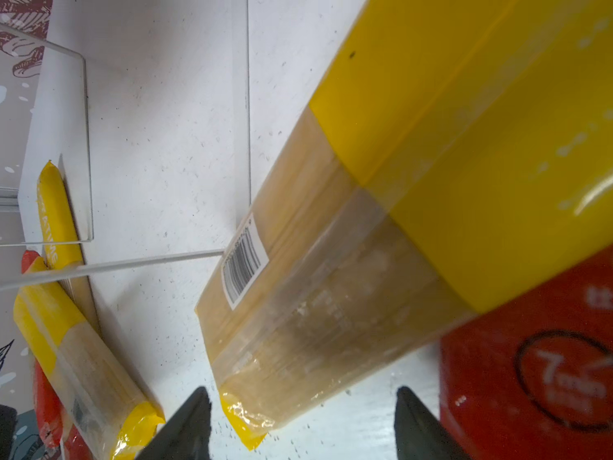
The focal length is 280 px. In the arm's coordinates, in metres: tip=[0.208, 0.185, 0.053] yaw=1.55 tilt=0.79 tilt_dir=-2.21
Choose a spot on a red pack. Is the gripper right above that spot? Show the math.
Red pack: at (571, 373)
Where the gripper would land: (325, 381)
Error right in the image ~ 0.068 m
Error up in the image ~ 0.022 m
Image right, in the arm's axes = (cos(yaw), sin(yaw)) = (cos(1.55), sin(1.55)) = (0.021, 1.000)
Image up, in the arm's axes = (-sin(yaw), cos(yaw)) = (-1.000, 0.021)
Move = error right * image right + error up * image up = 0.068 * (0.021, 1.000) + 0.022 * (-1.000, 0.021) = (-0.021, 0.068) m
New position = tip + move = (0.208, 0.185) + (-0.021, 0.068) = (0.187, 0.253) m
Length of the move = sqrt((-0.021)**2 + 0.068**2) = 0.071 m
Lined up (within 0.02 m)? 0.071 >= 0.02, so no
